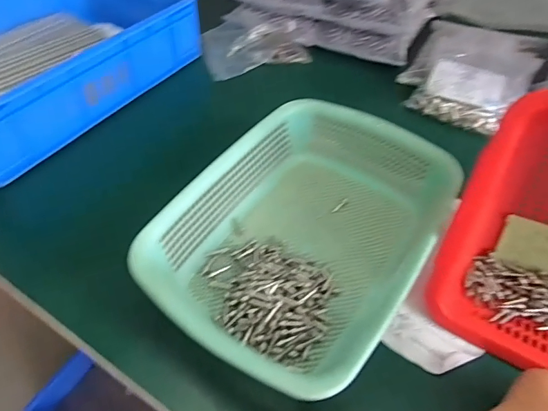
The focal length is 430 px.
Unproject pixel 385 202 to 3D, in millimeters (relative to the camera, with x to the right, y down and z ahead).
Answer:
(129, -4, 494)

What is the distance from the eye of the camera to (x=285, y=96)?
29.60 inches

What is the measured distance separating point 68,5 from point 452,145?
0.673 metres

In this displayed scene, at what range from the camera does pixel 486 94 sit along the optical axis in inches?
23.10

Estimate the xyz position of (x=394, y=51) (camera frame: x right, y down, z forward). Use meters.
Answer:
(0.197, -0.253, 0.679)

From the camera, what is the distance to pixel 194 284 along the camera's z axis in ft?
1.439

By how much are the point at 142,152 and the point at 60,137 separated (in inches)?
7.28

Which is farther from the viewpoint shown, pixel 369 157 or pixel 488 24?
pixel 488 24

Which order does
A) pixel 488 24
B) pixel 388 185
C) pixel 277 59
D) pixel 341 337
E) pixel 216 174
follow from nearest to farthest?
pixel 341 337, pixel 216 174, pixel 388 185, pixel 277 59, pixel 488 24

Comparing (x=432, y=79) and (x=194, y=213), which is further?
(x=432, y=79)

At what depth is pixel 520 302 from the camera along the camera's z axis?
0.416 metres

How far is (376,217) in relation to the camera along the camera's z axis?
49.4 cm

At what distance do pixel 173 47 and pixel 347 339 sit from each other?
52.0 centimetres

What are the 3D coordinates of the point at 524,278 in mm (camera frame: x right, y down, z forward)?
(244, 69, 426)

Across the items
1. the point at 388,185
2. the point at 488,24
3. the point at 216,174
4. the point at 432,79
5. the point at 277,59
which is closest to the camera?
the point at 216,174

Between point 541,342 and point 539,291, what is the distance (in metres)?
0.051

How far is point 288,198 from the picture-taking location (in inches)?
20.65

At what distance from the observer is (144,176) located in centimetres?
76.6

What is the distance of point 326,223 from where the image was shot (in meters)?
0.505

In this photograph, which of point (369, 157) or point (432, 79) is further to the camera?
point (432, 79)

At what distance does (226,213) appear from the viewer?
0.479m

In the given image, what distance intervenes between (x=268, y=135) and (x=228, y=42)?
1.085 ft

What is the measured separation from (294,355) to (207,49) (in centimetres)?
55.1
